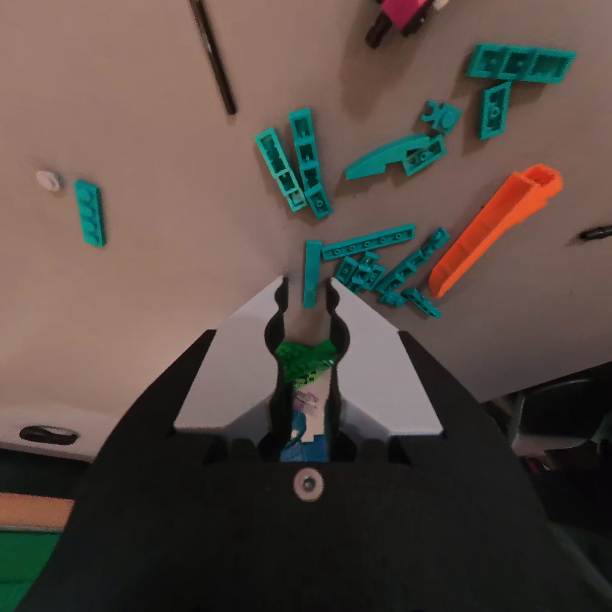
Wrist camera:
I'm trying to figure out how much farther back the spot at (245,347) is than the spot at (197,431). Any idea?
2.4 cm.
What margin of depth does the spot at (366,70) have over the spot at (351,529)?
4.6 cm.
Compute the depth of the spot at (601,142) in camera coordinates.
10.6 cm.
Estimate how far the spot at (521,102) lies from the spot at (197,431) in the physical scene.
15.5 cm.
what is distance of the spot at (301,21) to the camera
8.1 cm.
